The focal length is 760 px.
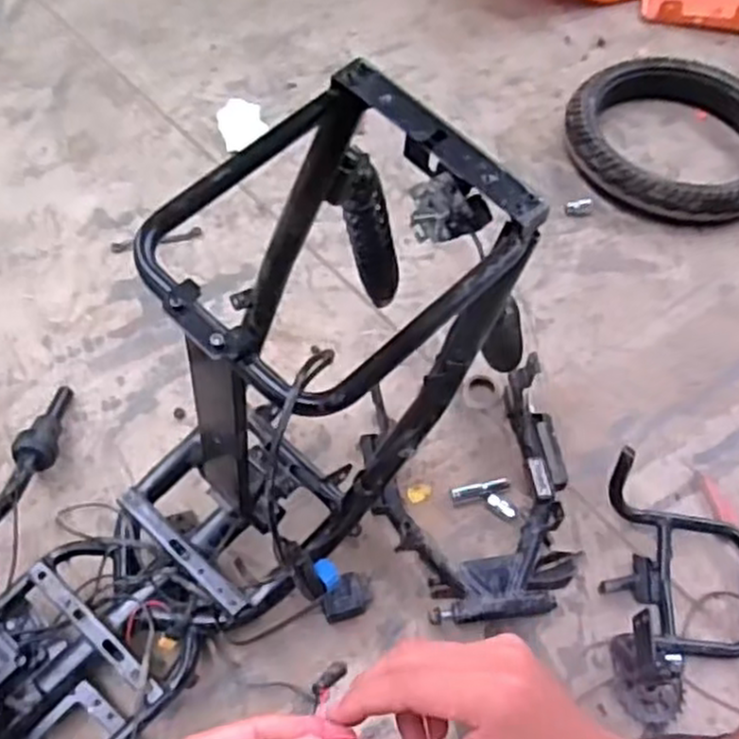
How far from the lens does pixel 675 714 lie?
79.8 cm

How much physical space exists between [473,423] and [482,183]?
1.505 ft

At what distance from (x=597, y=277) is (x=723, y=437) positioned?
32.0cm

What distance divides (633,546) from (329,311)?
1.791ft

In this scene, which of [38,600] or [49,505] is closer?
[38,600]

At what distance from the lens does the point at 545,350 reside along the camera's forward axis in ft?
3.697

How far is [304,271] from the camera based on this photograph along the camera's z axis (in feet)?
3.919

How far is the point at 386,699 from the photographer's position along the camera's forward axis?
31.7 cm

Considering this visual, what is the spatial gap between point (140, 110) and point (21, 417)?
0.645m

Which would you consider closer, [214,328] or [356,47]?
[214,328]

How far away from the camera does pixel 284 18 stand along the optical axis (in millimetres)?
1603

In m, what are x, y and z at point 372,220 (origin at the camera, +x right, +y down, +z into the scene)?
(0.003, -0.150, 0.855)

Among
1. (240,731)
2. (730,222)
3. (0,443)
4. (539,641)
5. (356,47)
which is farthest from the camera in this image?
(356,47)

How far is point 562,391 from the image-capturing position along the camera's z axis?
1.083 meters

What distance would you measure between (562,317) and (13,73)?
104.7 centimetres

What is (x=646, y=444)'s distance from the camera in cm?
103.6

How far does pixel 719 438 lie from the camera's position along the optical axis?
1.044 metres

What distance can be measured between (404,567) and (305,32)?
1.103m

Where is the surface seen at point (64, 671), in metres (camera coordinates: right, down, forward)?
(-0.332, 0.329, 0.773)

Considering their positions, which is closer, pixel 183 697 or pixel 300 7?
pixel 183 697

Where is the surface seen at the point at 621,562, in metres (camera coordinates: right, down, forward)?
(0.317, 0.247, 0.928)

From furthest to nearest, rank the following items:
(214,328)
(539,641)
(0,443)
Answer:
1. (0,443)
2. (539,641)
3. (214,328)

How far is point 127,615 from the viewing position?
79.3 cm
